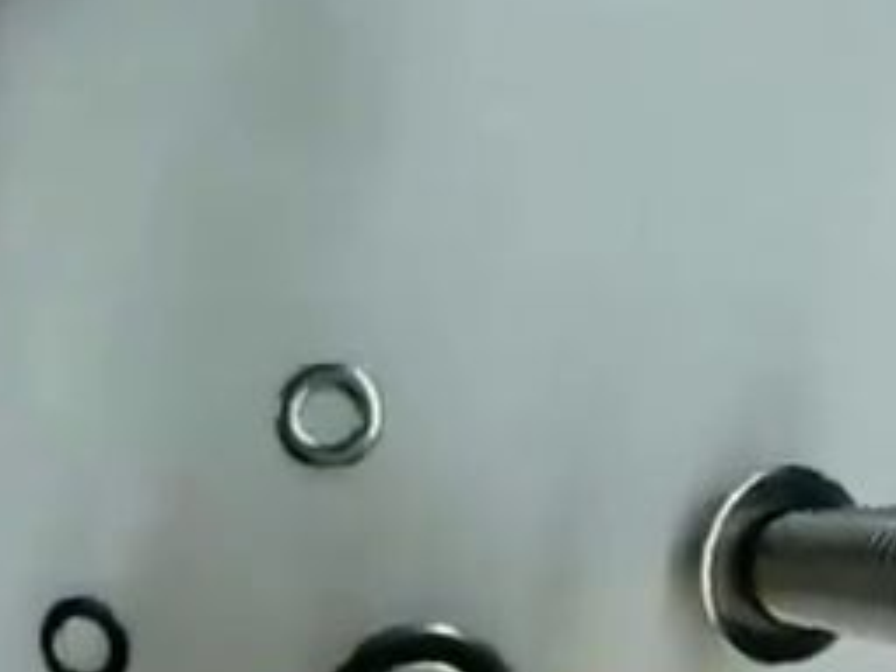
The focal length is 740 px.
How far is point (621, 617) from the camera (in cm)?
12.9
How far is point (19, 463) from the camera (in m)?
0.136
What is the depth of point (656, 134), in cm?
14.6
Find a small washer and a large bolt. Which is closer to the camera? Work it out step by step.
Small washer: at (330, 379), depth ≈ 13.8 cm
Large bolt: at (803, 565), depth ≈ 9.8 cm
Compare the depths: 9.8 < 13.8
Closer to the camera: large bolt
